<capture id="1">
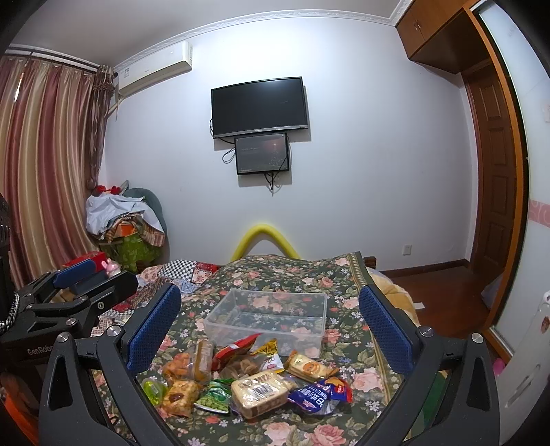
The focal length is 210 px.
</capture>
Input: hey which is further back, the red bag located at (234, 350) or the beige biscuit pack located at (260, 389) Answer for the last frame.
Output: The red bag.
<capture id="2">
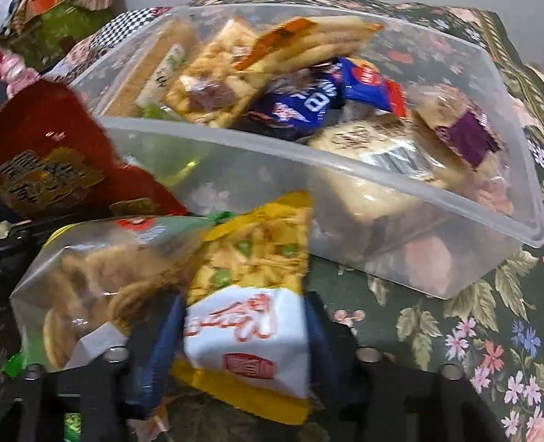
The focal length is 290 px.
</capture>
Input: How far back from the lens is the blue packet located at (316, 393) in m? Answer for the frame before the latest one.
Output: About 0.229 meters.
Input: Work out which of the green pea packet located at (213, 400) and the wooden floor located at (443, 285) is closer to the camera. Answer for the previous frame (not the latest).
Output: The green pea packet.
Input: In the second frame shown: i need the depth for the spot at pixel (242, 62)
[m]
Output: About 0.142 meters.
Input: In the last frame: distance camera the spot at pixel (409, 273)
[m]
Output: About 0.116 meters.
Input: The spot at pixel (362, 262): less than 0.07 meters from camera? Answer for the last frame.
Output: No.
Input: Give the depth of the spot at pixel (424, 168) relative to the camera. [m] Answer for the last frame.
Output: About 0.122 meters.
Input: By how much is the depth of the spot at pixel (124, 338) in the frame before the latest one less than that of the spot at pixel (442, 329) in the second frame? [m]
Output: 0.049 meters.
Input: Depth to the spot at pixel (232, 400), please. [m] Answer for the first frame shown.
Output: About 0.247 meters.
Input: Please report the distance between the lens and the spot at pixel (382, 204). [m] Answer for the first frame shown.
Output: About 1.527 meters.
